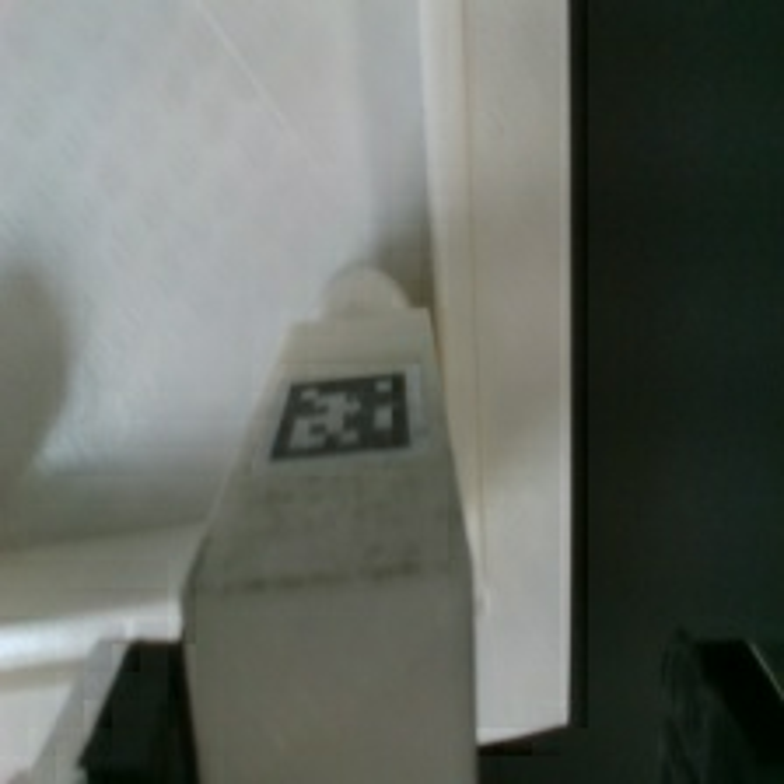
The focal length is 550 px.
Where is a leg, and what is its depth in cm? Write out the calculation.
Position in the image: (341, 526)
Opposite edges: (208, 526), (463, 526)
Size in the image = 463 - 208 = 255 px
Physical size ≈ 2.7 cm
Distance from the camera = focal length * physical size / size in the image = 550 * 2.7 / 255 = 5.8 cm
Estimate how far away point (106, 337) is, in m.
0.141
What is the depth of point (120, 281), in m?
0.139
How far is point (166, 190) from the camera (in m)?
0.135
